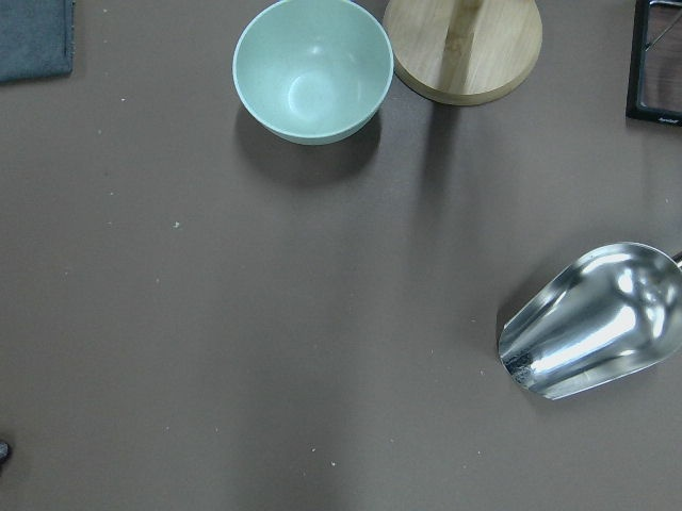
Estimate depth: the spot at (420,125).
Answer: 45.8 centimetres.
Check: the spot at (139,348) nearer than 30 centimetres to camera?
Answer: No.
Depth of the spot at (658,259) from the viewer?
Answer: 38.7 centimetres.
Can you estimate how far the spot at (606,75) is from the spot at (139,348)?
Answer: 49.4 centimetres.
